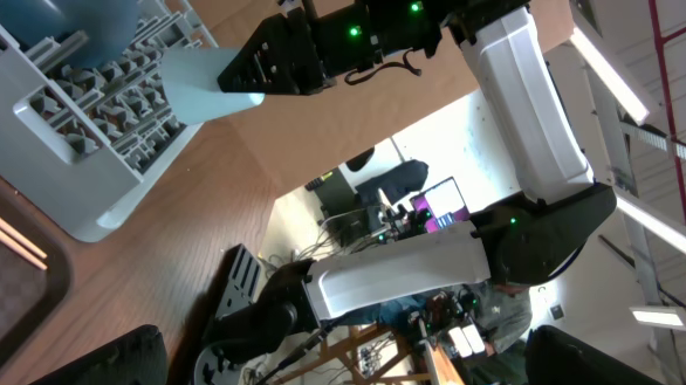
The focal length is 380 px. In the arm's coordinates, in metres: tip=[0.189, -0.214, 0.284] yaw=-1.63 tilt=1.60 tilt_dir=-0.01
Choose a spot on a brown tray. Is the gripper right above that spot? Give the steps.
Brown tray: at (15, 291)
Where the gripper would land: below the image
Offset right in the image ≈ -0.038 m
Offset up in the image ≈ 0.183 m
Image right, in the arm's axes = (cos(yaw), sin(yaw)) = (cos(-1.63), sin(-1.63)) = (-0.059, -0.998)
Image up, in the arm's axes = (-sin(yaw), cos(yaw)) = (0.998, -0.059)
Move = offset right × image right + offset up × image up = -0.038 × (-0.059, -0.998) + 0.183 × (0.998, -0.059) = (0.185, 0.027) m
Goal = tip + move = (0.189, -0.214) + (0.185, 0.027) = (0.374, -0.187) m
Length of the move = √(0.185² + 0.027²) = 0.187 m
Lined up (within 0.02 m)? 0.187 ≥ 0.02, so no
